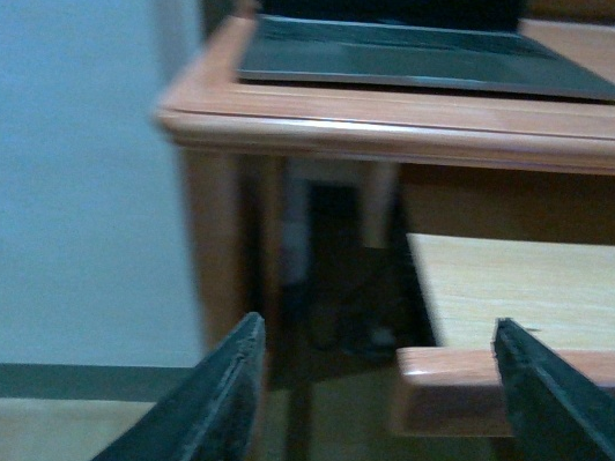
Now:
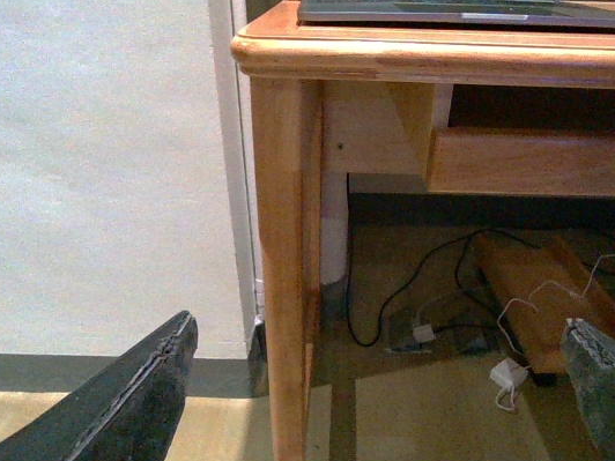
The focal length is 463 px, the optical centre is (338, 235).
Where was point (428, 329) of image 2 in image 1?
[388, 332]
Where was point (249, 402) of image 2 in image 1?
hidden
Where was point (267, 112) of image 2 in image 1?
[199, 180]
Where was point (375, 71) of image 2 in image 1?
[311, 149]
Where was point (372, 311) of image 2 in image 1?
[334, 311]
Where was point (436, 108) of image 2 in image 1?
[382, 181]
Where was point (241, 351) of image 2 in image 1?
[196, 360]
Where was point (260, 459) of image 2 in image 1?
out of view
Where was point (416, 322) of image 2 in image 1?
[377, 325]
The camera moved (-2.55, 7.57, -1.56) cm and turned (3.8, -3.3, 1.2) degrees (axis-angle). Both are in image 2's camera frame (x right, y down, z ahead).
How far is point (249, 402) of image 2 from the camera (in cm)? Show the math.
In image 1: hidden, so can't triangulate
Depth ≈ 91.2 cm
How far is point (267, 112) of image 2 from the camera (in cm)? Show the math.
In image 1: (199, 180)
Lens distortion: small
With the camera's turn undone = (199, 180) rotated by (-3.8, 3.3, -1.2) degrees = (228, 214)
Shift in y = 214 − 112 = 102 px
Pixels from centre = 214 − 235 = -21 px
Depth = (focal length × move down − pixels from centre × move ahead) ÷ shift = (463 × 7.57 − (-21) × (-1.56)) ÷ 102 = (3504.91 − 32.76) ÷ 102 = 3472.15 ÷ 102 = 34.0 cm
